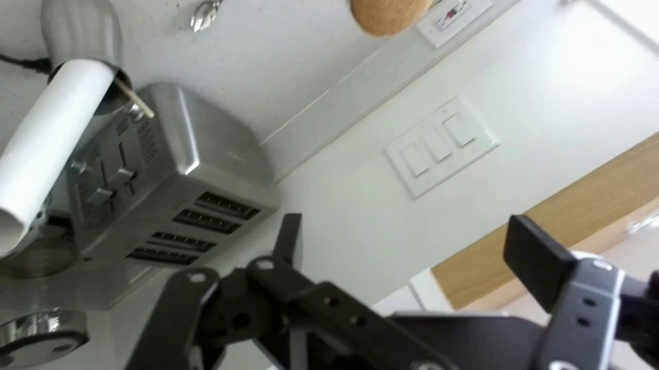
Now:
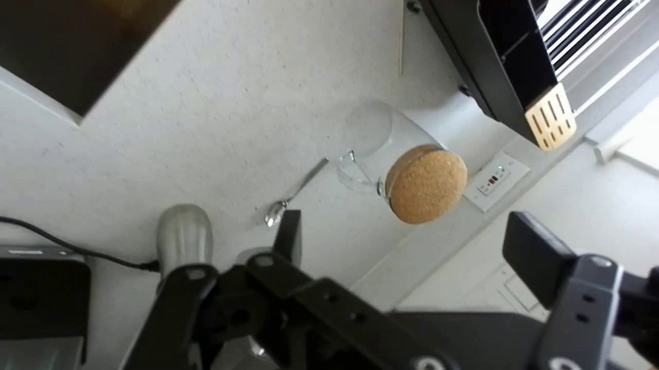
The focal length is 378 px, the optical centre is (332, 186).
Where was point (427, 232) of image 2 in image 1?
[373, 69]
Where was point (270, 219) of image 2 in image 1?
[196, 23]
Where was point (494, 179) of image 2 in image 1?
[453, 13]
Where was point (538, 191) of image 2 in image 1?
[495, 31]
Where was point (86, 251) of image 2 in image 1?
out of view
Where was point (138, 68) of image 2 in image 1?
out of view
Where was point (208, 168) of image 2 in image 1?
out of view
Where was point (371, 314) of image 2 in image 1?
on the gripper
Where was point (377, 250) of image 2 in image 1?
[318, 84]
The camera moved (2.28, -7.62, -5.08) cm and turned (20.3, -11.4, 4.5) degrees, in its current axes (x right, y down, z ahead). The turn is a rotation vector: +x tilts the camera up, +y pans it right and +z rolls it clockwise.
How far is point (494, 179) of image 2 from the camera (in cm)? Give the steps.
Match in image 1: (453, 13)
Lens distortion: small
Corrected for the turn = (453, 13) rotated by (-20.3, 11.4, -4.5) degrees = (517, 139)
Disparity in y = 139 − 179 = -40 px
Pixels from centre = 139 − 186 = -47 px
Depth = (focal length × move down − pixels from centre × move ahead) ÷ disparity = (378 × (-7.62) − (-47) × (-5.08)) ÷ (-40) = (-2880.36 − 238.76) ÷ (-40) = -3119.12 ÷ (-40) = 78.0 cm
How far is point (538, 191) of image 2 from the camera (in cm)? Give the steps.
Match in image 1: (495, 31)
Lens distortion: small
Corrected for the turn = (495, 31) rotated by (-20.3, 11.4, -4.5) degrees = (567, 150)
Disparity in y = 150 − 191 = -41 px
Pixels from centre = 150 − 186 = -36 px
Depth = (focal length × move down − pixels from centre × move ahead) ÷ disparity = (378 × (-7.62) − (-36) × (-5.08)) ÷ (-41) = (-2880.36 − 182.88) ÷ (-41) = -3063.24 ÷ (-41) = 74.7 cm
